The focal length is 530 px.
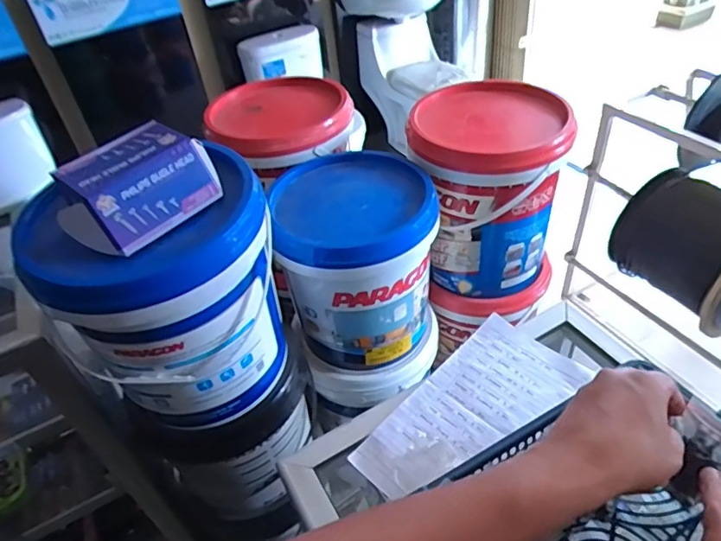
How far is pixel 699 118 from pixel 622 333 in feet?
2.931

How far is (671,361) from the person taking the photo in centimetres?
191.3

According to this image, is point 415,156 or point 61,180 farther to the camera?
point 415,156

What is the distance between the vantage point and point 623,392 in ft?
1.276

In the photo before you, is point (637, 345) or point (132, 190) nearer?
point (132, 190)

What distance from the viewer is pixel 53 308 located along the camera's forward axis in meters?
0.599

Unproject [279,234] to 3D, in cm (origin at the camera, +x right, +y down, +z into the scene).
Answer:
(-12.4, -5.5, 81.1)

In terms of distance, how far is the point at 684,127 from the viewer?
135.8cm

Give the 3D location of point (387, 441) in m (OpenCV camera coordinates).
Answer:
(0.027, 0.170, 0.528)

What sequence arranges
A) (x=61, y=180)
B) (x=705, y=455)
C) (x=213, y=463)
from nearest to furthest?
(x=705, y=455)
(x=61, y=180)
(x=213, y=463)

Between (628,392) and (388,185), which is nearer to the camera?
(628,392)

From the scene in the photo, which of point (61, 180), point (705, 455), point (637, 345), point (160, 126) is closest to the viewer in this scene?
point (705, 455)

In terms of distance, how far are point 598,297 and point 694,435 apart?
1701 mm

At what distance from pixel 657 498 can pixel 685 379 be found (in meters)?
1.667

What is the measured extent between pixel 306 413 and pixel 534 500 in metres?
0.677

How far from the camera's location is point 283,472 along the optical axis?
53.1 centimetres

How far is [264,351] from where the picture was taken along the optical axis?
2.515ft

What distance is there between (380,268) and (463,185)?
0.259 meters

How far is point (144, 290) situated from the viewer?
0.560 m

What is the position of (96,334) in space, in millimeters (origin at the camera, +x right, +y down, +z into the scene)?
(-310, 75, 622)

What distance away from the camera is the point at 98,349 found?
25.86 inches

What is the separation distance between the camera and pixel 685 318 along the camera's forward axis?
65.80 inches

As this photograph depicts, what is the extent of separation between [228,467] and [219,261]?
428 mm
